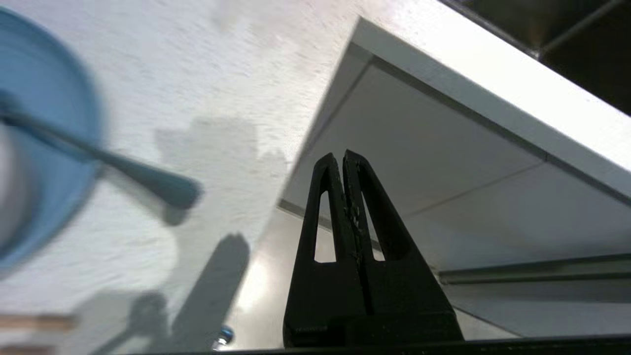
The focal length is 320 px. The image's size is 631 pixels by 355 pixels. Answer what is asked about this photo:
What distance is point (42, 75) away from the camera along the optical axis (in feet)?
0.67

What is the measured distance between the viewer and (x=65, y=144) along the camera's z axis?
199mm

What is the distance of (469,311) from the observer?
1090 millimetres

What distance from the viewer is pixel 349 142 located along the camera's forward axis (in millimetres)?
633

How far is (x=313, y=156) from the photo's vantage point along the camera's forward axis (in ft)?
2.39

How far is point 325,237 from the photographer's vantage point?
3.818 feet

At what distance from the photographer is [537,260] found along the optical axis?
2.582 ft

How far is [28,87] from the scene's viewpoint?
205mm
